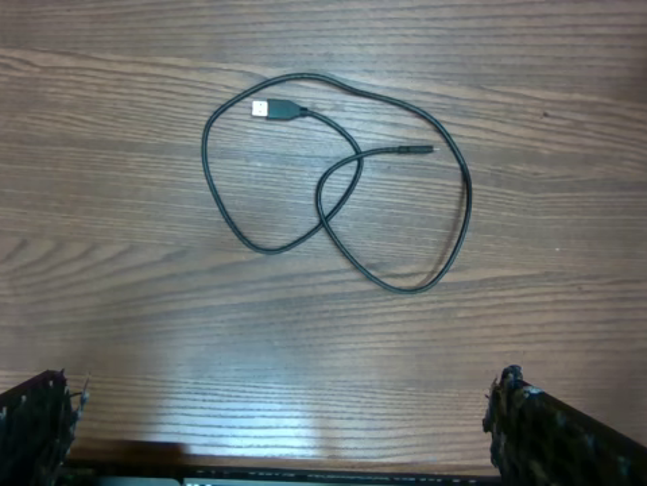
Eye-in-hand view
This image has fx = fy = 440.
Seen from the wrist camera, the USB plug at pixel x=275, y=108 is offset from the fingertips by 1 cm left.
